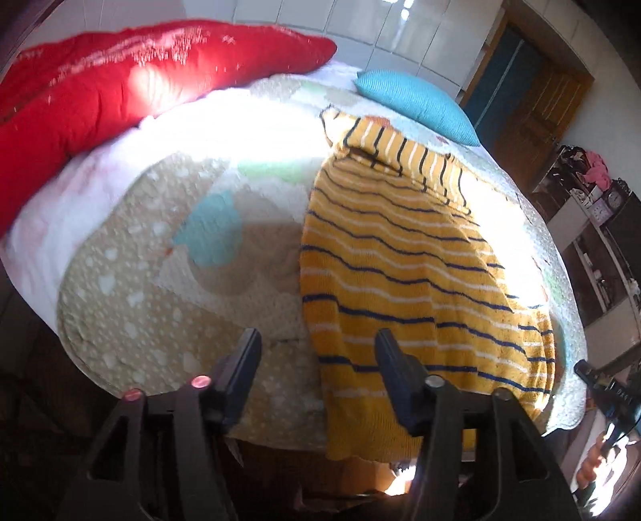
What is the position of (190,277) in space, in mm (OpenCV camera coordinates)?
(-94, 7, 165)

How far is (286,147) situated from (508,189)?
2.060 feet

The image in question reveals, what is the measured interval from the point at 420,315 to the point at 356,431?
106 millimetres

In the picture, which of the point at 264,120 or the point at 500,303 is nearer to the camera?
the point at 500,303

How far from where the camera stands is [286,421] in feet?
0.529

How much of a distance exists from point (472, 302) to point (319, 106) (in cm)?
49.4

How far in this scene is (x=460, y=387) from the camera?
0.549 feet

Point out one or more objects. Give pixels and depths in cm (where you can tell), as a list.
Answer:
- blue pillow (421, 100): 55.2 cm
- red pillow (100, 96)
- patterned quilt (168, 305): 15.3 cm
- yellow knit sweater (405, 273): 21.7 cm

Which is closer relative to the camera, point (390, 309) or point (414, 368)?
point (414, 368)

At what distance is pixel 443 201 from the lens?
0.331m

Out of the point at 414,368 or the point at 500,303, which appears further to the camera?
the point at 500,303

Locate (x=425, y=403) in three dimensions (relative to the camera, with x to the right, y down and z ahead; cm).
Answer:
(3.5, 4.5, 6.7)

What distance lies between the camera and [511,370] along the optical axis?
0.187 metres

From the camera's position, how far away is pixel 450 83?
1.483 m

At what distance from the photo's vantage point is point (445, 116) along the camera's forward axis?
0.564m

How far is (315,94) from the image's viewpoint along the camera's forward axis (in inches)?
19.71

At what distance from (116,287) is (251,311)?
11.4cm

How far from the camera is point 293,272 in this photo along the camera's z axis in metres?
0.194
